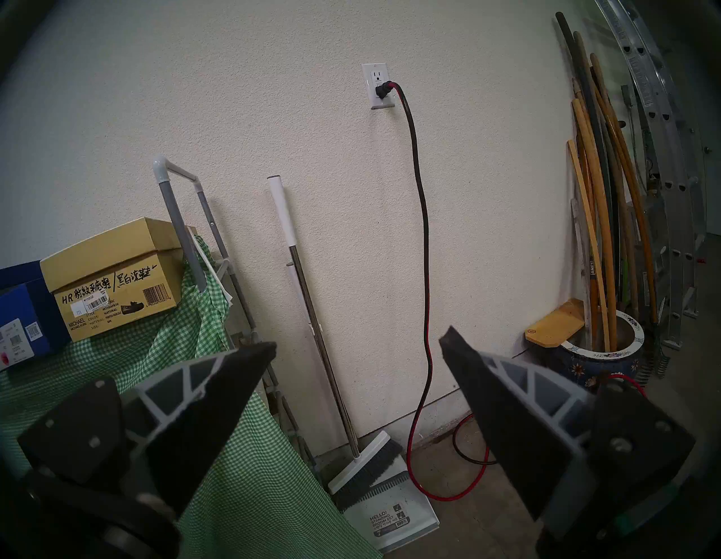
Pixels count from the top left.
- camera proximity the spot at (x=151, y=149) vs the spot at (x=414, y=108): spot at (x=151, y=149)
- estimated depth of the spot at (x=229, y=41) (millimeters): 517
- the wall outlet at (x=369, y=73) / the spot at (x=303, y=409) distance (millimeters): 919
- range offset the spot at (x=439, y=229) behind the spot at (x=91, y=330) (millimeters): 518
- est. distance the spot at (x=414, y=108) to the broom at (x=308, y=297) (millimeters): 564
